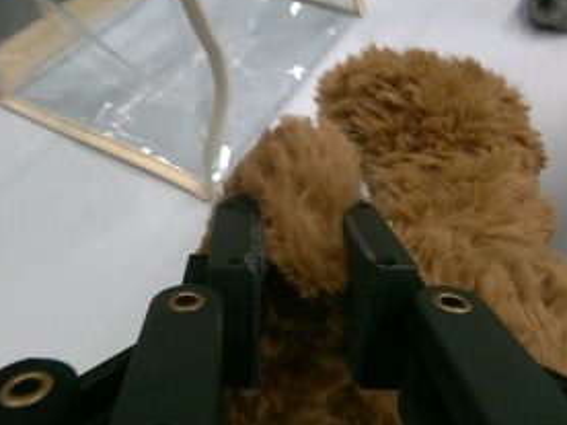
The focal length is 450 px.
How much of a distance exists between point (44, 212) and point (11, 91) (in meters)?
0.135

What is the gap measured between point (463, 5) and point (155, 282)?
37.0cm

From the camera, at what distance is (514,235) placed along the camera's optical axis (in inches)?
5.19

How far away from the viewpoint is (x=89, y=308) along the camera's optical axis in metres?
0.245

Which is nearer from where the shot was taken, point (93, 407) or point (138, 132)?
point (93, 407)

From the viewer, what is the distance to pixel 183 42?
0.382 metres

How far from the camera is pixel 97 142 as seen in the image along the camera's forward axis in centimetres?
31.2

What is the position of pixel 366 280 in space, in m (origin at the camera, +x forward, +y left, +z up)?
(0.081, -0.015, -0.012)

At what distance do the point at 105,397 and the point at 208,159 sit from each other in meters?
0.217

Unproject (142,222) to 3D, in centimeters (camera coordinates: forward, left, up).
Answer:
(27.9, 9.0, -0.6)

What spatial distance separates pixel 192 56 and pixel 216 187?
146mm

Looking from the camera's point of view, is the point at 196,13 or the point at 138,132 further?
the point at 138,132

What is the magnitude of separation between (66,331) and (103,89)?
200mm

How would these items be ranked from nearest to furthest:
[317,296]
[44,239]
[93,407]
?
1. [93,407]
2. [317,296]
3. [44,239]

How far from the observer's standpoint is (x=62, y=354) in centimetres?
23.0

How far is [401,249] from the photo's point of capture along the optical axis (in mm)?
84

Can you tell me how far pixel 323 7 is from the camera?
0.412m

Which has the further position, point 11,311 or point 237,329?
point 11,311

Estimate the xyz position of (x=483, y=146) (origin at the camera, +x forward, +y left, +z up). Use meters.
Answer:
(0.159, -0.069, 0.023)

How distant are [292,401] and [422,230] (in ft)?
0.207

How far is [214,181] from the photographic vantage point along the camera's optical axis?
291mm

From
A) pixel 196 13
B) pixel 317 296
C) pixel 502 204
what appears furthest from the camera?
pixel 196 13

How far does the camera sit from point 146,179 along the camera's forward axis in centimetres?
29.7
